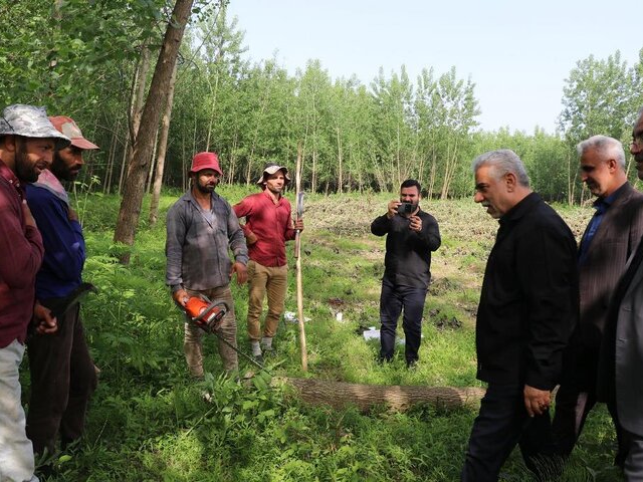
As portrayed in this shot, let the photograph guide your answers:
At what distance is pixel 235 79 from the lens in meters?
31.1

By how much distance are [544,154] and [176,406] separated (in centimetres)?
5413

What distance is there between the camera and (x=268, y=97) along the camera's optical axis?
110ft

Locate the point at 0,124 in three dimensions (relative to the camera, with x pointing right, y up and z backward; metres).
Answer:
(-1.65, 0.60, -2.35)

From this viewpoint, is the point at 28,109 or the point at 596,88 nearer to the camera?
the point at 28,109

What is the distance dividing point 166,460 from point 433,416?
249 centimetres

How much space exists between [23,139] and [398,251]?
4.09m

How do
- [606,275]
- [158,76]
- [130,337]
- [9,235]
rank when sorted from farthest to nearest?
[158,76] > [130,337] > [606,275] > [9,235]

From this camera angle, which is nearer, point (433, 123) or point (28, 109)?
point (28, 109)

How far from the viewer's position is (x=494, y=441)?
2.79 meters

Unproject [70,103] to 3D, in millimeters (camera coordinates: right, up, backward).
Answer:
(-2911, 1592, -5312)

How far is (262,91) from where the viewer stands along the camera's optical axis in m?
33.4

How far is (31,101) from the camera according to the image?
4.85 m

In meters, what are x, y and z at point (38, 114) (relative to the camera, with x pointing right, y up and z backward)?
(-1.49, 0.67, -2.41)

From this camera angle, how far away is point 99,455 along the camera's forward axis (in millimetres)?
3263

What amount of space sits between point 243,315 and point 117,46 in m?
3.98

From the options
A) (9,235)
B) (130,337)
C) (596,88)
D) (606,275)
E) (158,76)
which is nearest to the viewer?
(9,235)

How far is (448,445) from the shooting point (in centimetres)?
389

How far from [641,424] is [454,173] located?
46226 millimetres

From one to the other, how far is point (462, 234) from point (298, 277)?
1427 centimetres

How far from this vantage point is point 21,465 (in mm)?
2342

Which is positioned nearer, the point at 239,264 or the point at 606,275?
the point at 606,275

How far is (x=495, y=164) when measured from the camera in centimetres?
283
